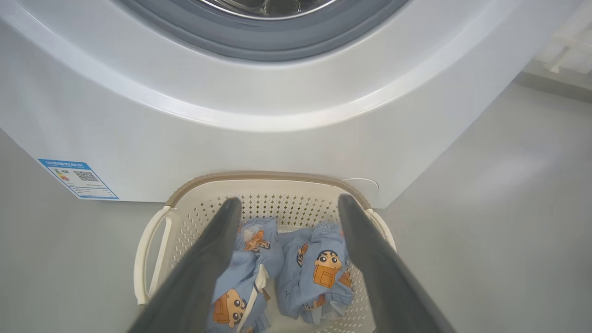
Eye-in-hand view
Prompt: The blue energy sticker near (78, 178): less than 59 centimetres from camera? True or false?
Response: true

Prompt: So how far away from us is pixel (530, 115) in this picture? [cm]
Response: The camera is separated from pixel (530, 115) by 94.4 centimetres.

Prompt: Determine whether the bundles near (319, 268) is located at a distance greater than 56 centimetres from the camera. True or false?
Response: false

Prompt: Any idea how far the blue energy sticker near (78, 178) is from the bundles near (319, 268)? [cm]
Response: The distance of the blue energy sticker near (78, 178) from the bundles near (319, 268) is about 38.7 centimetres.

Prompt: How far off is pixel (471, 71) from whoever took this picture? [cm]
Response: Measured from the camera, pixel (471, 71) is 23.4 centimetres away.

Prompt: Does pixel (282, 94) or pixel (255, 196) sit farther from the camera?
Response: Of the two, pixel (282, 94) and pixel (255, 196), the farther is pixel (255, 196).

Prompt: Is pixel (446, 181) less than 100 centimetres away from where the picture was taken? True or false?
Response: true

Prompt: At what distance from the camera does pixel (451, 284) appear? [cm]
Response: From the viewpoint of this photo, pixel (451, 284) is 44.3 centimetres away.

